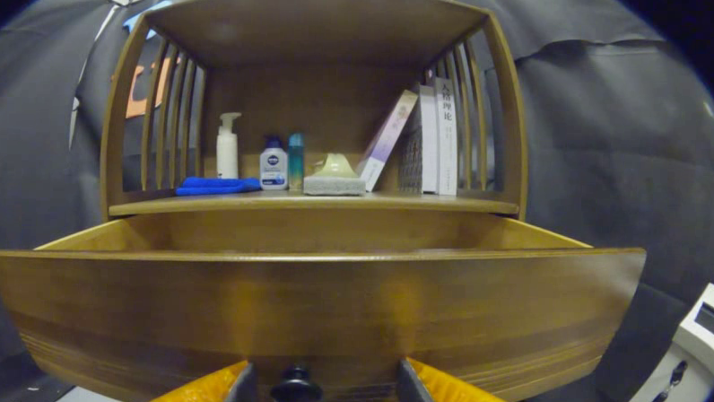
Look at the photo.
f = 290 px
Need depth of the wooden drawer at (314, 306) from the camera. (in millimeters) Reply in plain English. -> It's 124 mm away.
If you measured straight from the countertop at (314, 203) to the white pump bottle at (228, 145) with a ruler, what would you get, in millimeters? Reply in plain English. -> Around 361 mm.
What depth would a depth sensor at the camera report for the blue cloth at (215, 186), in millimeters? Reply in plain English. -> Roughly 494 mm from the viewpoint.
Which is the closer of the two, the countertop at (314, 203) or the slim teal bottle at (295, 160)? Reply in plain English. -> Should be the countertop.
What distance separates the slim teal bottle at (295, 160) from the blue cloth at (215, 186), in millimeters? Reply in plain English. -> I get 190 mm.
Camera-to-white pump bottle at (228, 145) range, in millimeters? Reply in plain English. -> Close to 558 mm.
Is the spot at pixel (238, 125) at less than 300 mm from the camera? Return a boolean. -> False
